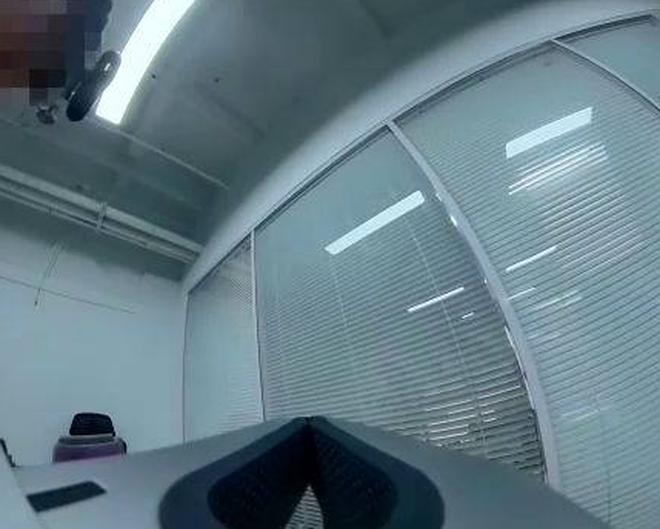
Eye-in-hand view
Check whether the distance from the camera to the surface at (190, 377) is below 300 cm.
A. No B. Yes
B
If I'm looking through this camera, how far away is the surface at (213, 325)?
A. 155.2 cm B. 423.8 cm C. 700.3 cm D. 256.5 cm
A
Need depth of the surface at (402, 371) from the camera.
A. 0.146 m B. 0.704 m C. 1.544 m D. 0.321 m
B
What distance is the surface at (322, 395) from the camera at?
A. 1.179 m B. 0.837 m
B
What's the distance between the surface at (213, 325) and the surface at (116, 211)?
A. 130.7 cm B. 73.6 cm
A
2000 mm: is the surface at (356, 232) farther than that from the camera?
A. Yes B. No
B
